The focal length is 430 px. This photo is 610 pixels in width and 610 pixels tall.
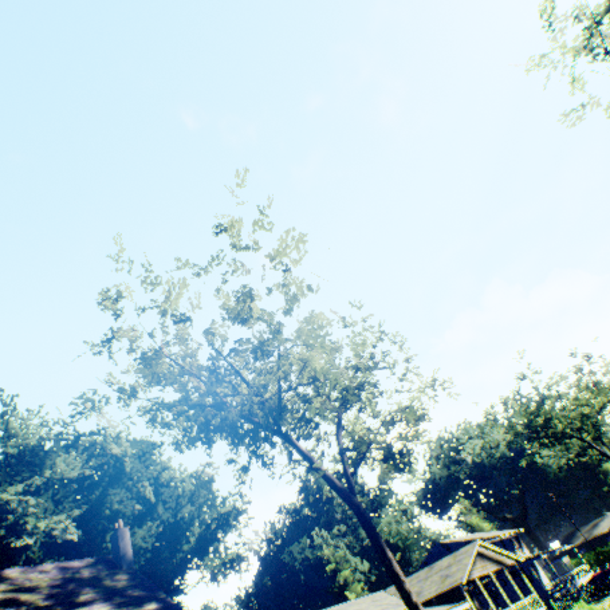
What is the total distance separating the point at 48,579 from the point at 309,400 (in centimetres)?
1482

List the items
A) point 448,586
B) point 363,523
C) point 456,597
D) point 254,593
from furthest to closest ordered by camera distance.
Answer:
1. point 254,593
2. point 456,597
3. point 448,586
4. point 363,523

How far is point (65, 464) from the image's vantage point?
129ft

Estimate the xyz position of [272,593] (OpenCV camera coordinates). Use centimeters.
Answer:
(-496, 4367, 5979)

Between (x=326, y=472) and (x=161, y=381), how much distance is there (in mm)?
9588

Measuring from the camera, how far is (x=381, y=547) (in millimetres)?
17465

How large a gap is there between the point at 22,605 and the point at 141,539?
1219 inches

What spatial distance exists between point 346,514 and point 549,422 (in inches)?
1403

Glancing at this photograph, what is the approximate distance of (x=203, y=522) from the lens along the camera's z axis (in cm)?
5220

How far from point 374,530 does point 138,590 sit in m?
10.6

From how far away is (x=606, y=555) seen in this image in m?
63.8

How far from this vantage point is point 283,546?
6963 centimetres

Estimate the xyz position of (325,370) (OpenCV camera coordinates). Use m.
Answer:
(0.89, 3.43, 21.23)

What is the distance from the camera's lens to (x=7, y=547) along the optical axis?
107ft

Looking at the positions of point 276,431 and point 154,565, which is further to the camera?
point 154,565

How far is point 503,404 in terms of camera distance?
50956mm

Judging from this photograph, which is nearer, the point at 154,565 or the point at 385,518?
the point at 154,565

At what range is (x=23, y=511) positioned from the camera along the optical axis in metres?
32.5

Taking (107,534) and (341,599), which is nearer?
(107,534)

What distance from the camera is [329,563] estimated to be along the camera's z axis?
54383 mm

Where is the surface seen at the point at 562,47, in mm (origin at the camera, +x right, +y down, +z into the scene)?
(9968, -9896, 19282)

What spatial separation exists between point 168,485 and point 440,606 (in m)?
34.3

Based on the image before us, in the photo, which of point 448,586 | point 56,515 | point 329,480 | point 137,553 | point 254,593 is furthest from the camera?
point 254,593
